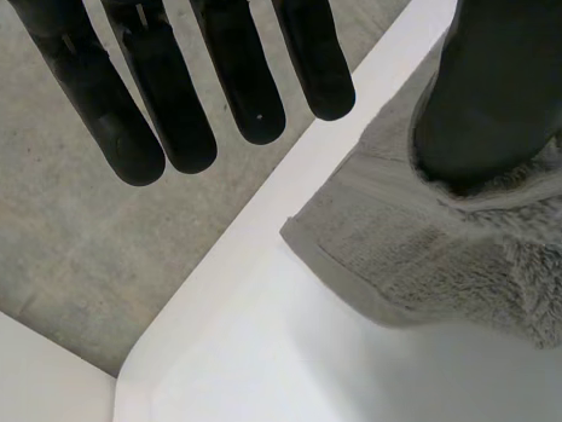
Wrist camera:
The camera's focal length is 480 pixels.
Estimate how far from the lens the surface at [3, 46] is. No need to be exact. Roughly 51 cm.
camera to the surface at [22, 391] distance pls
No need to be exact. It's 47 cm away.
Give me the range from the camera to the surface at [208, 336]. No need to be exact. Looks like 44 cm.
In three-dimensional space, how far apart are the surface at [45, 302] and the surface at [148, 260]? No need to be exact. Straight line: 13 cm.
Measure the straight-line distance from the surface at [189, 18] to the surface at [3, 46]. No need to be exact. Roughly 21 cm.
Estimate the distance from the camera to the surface at [148, 260]. No need to be exact. I'd estimate 60 cm.
In this picture, how far from the camera is the surface at [189, 18]? No need to be exact. The surface at [189, 18] sits about 55 cm away.
